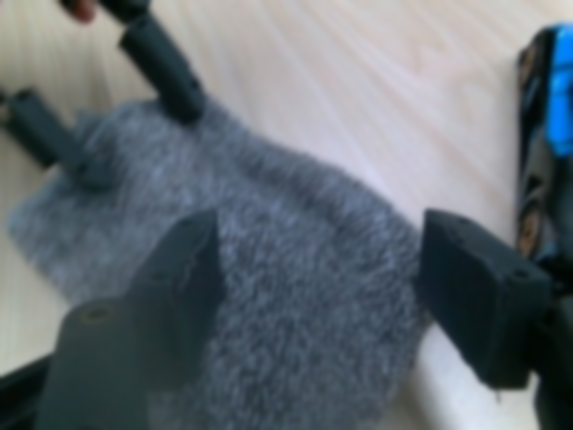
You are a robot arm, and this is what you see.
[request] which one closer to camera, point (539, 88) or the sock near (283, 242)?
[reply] The sock near (283, 242)
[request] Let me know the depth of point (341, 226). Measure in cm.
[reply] 12.0 centimeters
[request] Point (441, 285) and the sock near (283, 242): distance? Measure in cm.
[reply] 4.7 centimeters
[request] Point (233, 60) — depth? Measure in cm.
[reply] 21.9 centimeters
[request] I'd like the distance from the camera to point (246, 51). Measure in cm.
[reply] 22.2 centimeters
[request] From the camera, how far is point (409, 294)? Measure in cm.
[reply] 10.2 centimeters
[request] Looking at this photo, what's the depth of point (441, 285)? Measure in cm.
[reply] 8.8 centimeters
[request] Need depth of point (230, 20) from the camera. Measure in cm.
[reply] 24.0 centimeters
